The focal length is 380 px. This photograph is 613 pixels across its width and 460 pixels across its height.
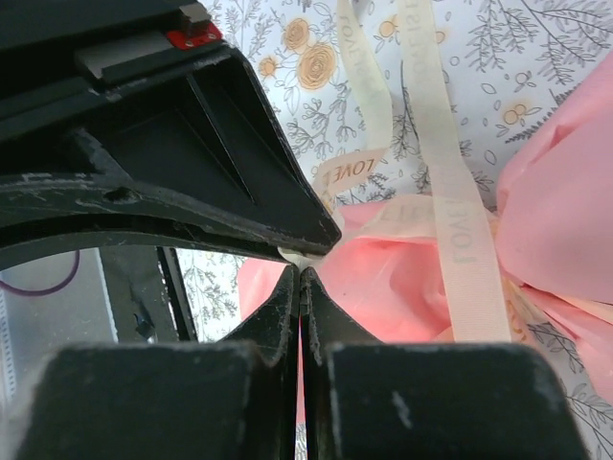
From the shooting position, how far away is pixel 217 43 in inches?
5.03

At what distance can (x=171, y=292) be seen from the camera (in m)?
0.422

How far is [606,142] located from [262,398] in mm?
148

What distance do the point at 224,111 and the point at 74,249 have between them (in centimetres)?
7.3

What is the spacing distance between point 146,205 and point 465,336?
155mm

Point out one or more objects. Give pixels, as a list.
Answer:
- ribbon (460, 191)

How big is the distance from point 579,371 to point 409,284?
107 mm

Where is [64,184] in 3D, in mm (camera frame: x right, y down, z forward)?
(-59, -12, 91)

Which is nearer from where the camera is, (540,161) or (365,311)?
(540,161)

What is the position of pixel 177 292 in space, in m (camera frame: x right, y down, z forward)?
(-0.142, 0.068, 0.417)

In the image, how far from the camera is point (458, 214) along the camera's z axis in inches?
7.77

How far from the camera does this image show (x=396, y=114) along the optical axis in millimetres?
278

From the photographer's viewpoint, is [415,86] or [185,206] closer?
[185,206]

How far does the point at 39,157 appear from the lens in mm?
98

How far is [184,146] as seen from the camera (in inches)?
4.92

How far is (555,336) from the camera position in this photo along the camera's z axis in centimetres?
21.9

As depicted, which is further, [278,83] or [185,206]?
[278,83]

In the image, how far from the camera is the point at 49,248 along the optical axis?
12.4cm
